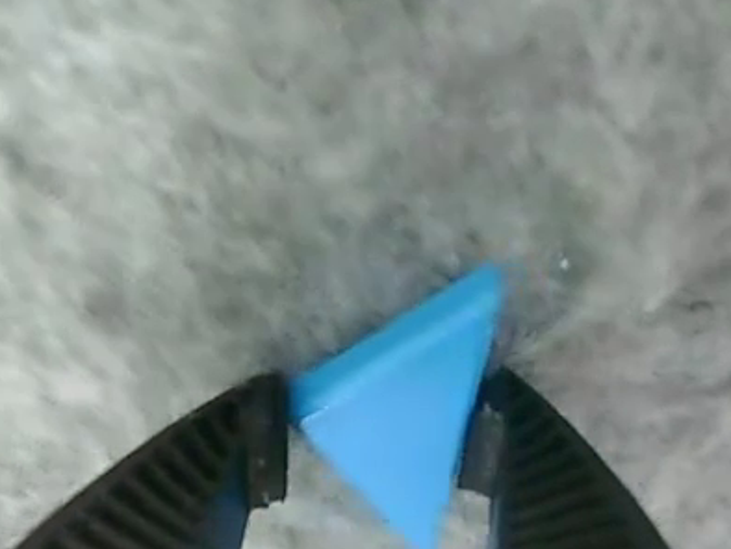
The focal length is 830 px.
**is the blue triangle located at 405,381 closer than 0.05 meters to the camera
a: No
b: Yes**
a

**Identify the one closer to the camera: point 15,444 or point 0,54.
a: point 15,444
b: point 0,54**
b

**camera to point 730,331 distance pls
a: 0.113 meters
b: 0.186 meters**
a

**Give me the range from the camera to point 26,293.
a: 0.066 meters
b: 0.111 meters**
b

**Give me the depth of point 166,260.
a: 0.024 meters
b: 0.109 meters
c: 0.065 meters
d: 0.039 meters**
b

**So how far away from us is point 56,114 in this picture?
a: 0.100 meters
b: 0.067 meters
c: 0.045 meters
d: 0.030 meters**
a

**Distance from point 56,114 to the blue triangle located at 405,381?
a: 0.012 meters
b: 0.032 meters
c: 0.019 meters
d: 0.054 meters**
d

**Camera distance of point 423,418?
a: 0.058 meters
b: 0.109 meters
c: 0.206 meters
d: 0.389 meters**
b

